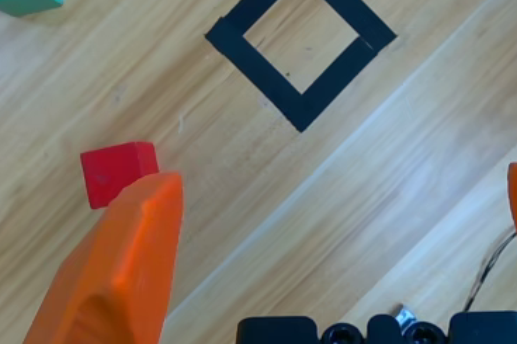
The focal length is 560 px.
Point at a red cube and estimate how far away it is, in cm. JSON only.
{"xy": [111, 167], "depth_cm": 37.4}
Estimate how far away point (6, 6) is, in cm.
39.5
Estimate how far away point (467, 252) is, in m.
0.41
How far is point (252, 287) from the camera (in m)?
0.41
